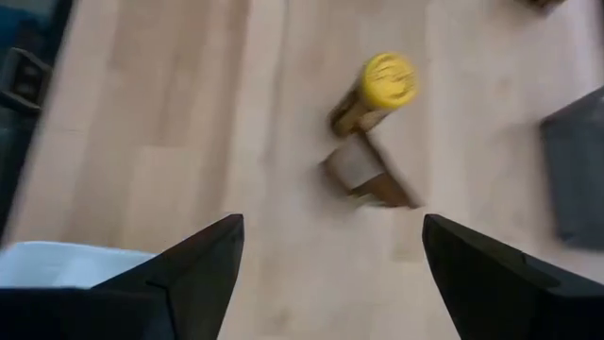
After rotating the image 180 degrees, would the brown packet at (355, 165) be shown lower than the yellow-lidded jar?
no

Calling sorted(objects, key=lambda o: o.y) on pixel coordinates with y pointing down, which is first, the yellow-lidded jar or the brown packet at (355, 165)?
the yellow-lidded jar

